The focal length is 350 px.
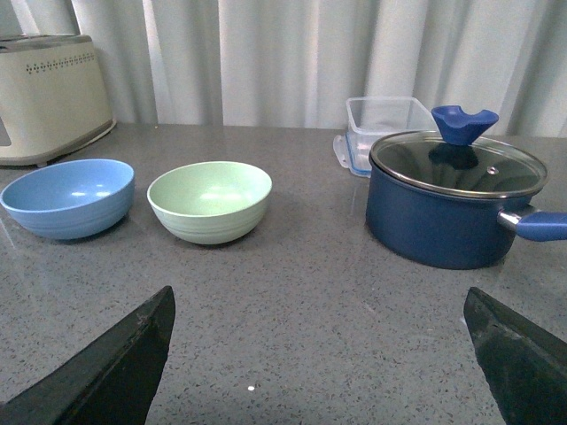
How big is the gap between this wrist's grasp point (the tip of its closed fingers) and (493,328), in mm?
47

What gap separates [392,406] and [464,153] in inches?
10.27

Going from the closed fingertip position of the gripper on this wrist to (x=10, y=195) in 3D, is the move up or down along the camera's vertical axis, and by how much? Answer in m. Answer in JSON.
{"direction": "up", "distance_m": 0.046}

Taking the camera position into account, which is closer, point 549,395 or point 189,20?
point 549,395

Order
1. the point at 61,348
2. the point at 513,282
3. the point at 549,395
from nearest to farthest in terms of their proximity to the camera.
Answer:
1. the point at 549,395
2. the point at 61,348
3. the point at 513,282

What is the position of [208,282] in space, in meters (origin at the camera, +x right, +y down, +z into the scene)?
(-0.072, 0.063, 0.339)

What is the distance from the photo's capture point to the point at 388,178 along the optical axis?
346 millimetres

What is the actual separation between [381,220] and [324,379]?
189 mm

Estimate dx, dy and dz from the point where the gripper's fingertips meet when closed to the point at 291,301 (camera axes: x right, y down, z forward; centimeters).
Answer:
(-0.1, 5.3, 21.6)

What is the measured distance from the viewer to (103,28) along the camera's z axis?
68.7cm

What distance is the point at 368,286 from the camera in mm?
333

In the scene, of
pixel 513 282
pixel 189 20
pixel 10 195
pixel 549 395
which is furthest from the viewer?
pixel 189 20

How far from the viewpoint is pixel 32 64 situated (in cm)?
52.8

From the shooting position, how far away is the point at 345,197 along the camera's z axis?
49.1 centimetres

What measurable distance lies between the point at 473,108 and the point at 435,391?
2.133 ft

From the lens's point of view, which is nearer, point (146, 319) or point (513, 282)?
point (146, 319)

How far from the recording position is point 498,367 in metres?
0.09

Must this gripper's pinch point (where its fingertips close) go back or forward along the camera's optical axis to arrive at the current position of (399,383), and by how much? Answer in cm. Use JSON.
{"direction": "forward", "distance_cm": 14.6}

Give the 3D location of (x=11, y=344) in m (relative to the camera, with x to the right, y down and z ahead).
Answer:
(-0.215, 0.101, 0.276)

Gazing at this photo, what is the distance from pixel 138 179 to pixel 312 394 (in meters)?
0.43

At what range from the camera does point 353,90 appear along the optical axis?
0.74 meters

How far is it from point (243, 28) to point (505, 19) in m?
0.48

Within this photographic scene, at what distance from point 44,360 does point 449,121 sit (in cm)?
40.8

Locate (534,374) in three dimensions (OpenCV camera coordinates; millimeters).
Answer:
(54, 34, 75)

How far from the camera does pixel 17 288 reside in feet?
1.09

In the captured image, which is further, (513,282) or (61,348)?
(513,282)

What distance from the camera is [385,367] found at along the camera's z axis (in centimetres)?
25.7
